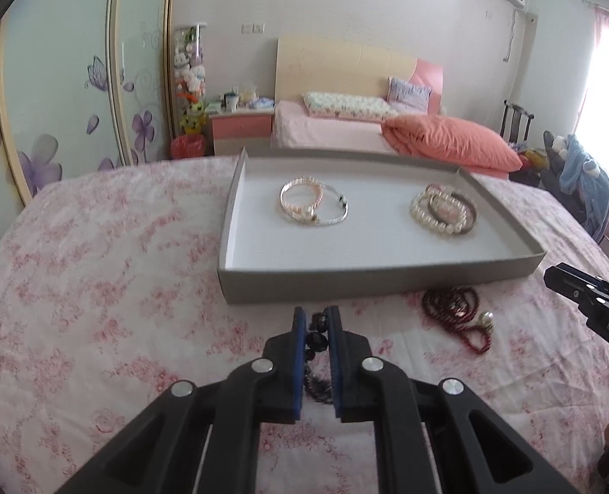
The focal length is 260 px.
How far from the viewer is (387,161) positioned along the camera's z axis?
1.103ft

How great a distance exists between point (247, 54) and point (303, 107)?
2.165ft

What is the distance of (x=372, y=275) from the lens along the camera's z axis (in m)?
0.171

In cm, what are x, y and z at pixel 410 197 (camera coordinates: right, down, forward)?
(13.2, -6.3, 30.7)

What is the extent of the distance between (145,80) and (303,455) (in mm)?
1964

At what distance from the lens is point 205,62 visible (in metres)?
1.582

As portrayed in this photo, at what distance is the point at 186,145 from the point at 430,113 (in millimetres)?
2071

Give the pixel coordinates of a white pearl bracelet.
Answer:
[435, 216]

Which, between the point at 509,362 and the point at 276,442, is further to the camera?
the point at 509,362

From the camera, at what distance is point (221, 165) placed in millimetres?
346

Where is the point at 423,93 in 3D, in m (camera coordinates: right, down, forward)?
(1.000, -1.329, 1.798)

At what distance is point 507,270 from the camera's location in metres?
0.197

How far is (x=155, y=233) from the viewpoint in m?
0.229

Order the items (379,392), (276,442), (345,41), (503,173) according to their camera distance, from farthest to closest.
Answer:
1. (345,41)
2. (503,173)
3. (276,442)
4. (379,392)

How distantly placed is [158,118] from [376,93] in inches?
69.12

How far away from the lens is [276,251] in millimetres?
221

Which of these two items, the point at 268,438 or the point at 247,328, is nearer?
the point at 268,438

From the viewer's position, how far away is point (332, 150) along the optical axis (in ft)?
1.059
